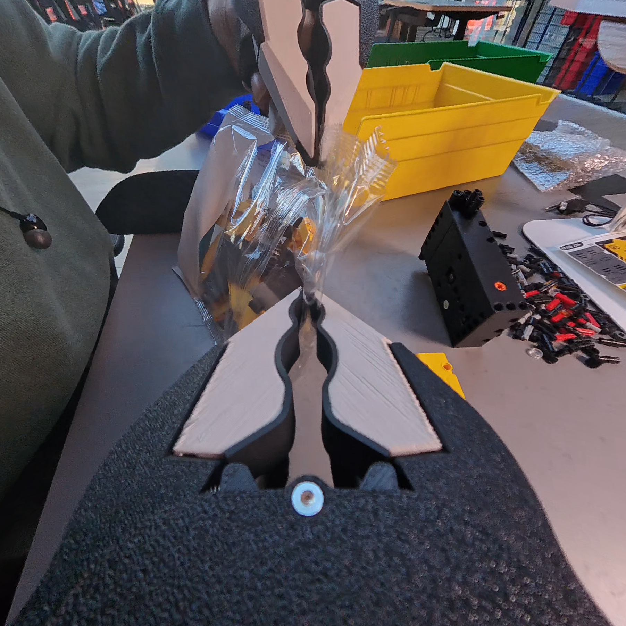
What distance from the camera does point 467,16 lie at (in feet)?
8.046

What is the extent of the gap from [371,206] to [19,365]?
0.212 meters

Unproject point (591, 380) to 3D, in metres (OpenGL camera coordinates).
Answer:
(0.203, -0.049, -0.205)

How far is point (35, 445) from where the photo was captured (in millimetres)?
163

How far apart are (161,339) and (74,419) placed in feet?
0.240

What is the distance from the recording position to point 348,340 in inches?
3.88

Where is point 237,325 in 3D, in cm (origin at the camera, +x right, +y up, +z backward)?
(-5.0, -0.8, -18.1)

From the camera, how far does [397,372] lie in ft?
0.279

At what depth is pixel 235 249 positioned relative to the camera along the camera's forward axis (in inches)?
6.92

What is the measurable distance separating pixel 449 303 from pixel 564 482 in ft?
0.422

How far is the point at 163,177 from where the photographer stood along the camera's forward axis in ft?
1.218

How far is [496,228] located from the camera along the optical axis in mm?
336

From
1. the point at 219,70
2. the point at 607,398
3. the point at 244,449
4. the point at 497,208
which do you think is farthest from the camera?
the point at 497,208

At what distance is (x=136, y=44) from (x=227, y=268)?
264 millimetres

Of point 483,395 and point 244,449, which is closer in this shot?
point 244,449

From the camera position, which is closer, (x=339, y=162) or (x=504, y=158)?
(x=339, y=162)

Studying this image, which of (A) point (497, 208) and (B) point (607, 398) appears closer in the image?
(B) point (607, 398)

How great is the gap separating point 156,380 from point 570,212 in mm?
490

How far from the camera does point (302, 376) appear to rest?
204mm

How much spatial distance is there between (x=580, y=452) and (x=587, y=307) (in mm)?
143

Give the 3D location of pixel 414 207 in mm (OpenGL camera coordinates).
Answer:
(131, 136, -366)

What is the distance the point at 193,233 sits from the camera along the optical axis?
0.218m

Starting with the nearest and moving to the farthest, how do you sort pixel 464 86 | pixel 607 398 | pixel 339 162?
pixel 339 162
pixel 607 398
pixel 464 86
